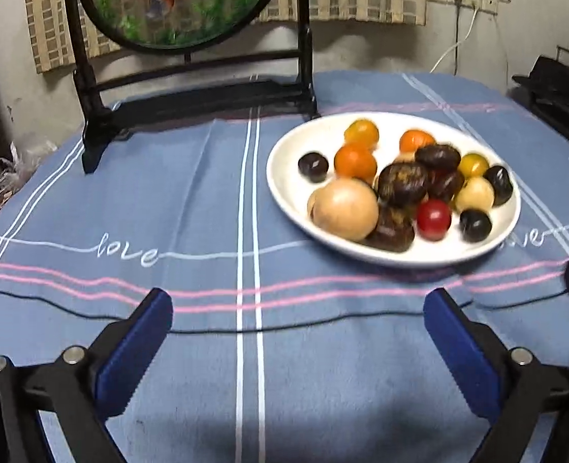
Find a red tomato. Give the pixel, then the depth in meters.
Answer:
(434, 220), 0.231 meters

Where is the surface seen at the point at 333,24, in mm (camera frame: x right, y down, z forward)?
(163, -704, 891)

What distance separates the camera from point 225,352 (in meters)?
0.193

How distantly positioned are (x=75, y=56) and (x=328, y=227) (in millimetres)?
442

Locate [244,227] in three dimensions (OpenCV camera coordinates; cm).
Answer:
(-3.6, -0.3, 28.0)

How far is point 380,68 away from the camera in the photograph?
0.993 meters

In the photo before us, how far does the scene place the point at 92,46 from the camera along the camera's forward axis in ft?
2.665

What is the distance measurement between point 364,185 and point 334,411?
151 mm

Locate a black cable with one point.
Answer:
(94,316)

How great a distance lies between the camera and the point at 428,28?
0.876 metres

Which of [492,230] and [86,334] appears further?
[492,230]

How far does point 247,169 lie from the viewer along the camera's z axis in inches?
13.84

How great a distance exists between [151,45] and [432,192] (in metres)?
0.405

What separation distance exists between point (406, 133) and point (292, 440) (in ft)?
1.017

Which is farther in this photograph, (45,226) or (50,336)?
(45,226)

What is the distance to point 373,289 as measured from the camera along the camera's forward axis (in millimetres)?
223

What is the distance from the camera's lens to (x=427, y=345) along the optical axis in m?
0.183

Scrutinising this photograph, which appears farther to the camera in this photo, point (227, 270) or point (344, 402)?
point (227, 270)

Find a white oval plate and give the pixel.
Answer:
[292,189]

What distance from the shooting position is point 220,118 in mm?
460
